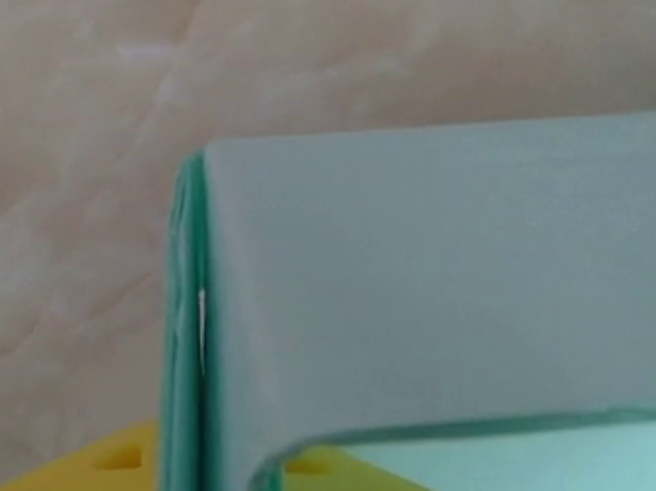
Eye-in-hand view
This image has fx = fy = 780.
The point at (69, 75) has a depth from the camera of 26.8 centimetres.
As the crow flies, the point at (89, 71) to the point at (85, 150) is 3.0 centimetres.
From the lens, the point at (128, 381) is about 24.2 centimetres away.
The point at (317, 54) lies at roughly 24.9 centimetres from the camera.
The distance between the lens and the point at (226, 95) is 25.3 centimetres.
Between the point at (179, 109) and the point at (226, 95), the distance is 1.7 centimetres.
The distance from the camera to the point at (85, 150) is 26.1 centimetres.
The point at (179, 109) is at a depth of 25.6 centimetres.
